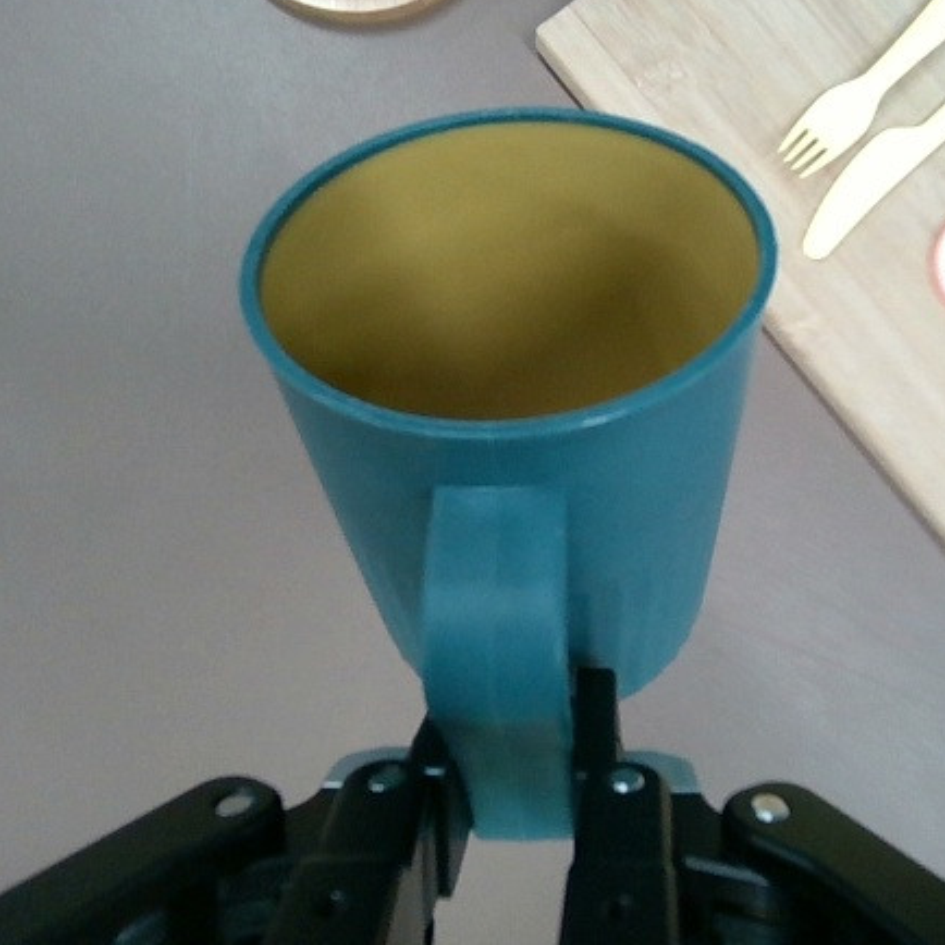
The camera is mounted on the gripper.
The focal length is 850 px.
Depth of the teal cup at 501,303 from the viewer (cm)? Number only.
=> 17.2
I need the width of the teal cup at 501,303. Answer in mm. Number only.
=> 67
